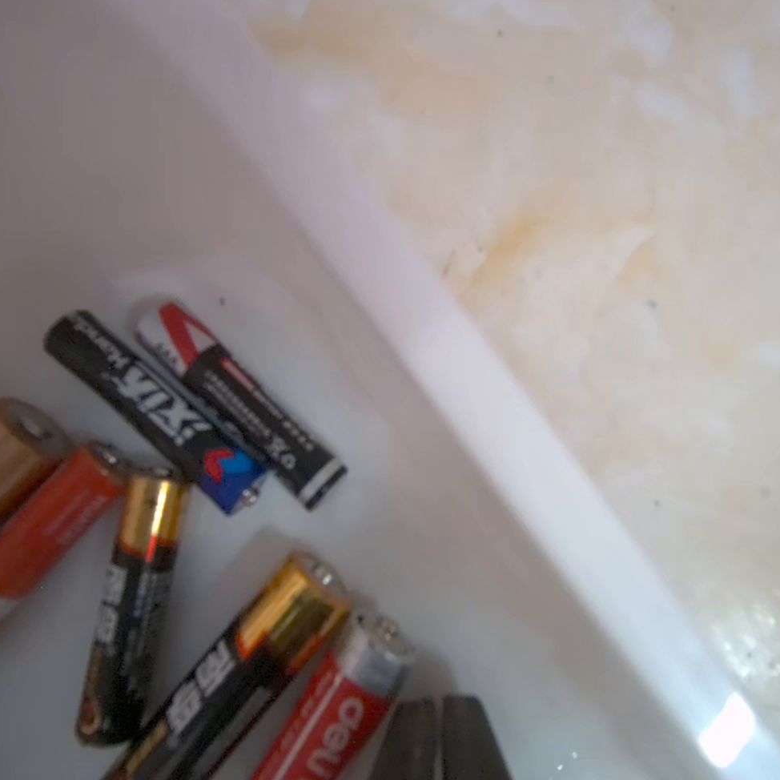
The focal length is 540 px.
the 3d offset from hand to the batteries in hand frame
(A) 4.8 cm left / 2.1 cm down / 0.6 cm forward
(B) 4.8 cm right / 2.1 cm up / 0.6 cm forward
(C) 4.8 cm left / 2.1 cm up / 0.6 cm forward
(D) 4.8 cm right / 2.1 cm down / 0.6 cm forward
C
Need the left-right offset of the red battery wrt the fingertips.
1.9 cm left
Find the distance between the red battery and the camera.
(A) 4.6 cm
(B) 8.7 cm
(C) 16.2 cm
B
